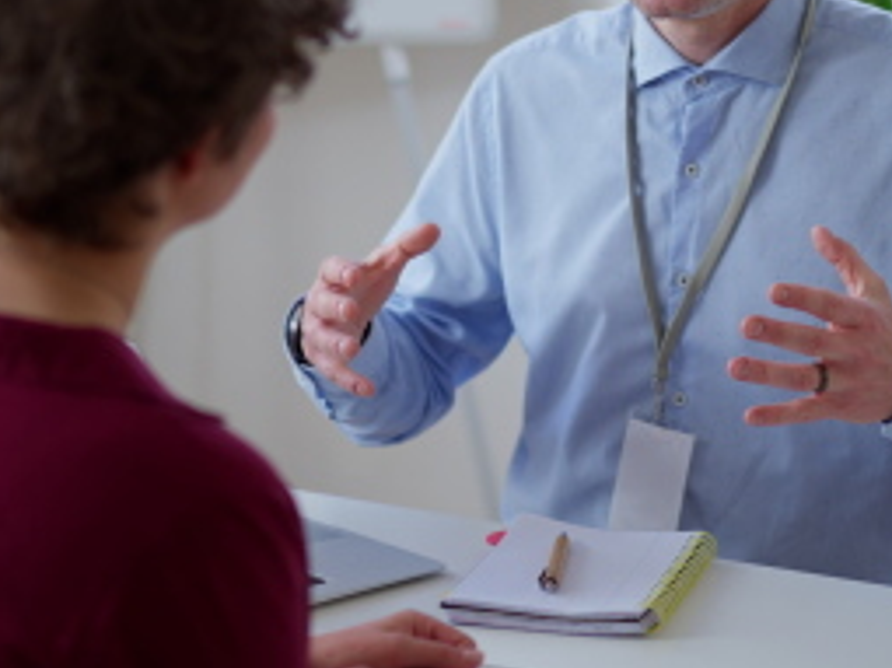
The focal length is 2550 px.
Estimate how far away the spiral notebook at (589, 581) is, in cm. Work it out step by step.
Edges: (441, 607), (716, 547)
True span ≈ 21.7 cm
Span in the image = √((716 − 441)² + (607 − 547)²) = 281 px
Distance from the camera = focal length × true span ÷ span in the image = 2550 × 21.7 ÷ 281 = 196.9 cm
